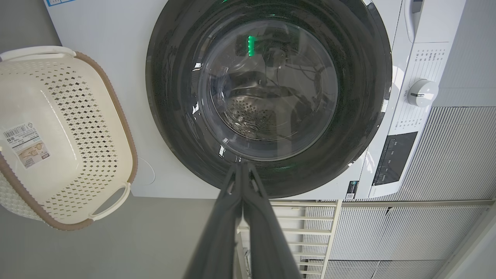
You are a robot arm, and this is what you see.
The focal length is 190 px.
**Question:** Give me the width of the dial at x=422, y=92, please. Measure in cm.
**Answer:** Approximately 5 centimeters.

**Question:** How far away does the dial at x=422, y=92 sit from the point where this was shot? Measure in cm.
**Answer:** 33 centimeters.

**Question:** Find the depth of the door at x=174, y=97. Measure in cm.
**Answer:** The door at x=174, y=97 sits about 36 centimeters away.

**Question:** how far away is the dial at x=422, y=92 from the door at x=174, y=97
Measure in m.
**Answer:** Around 0.46 meters.

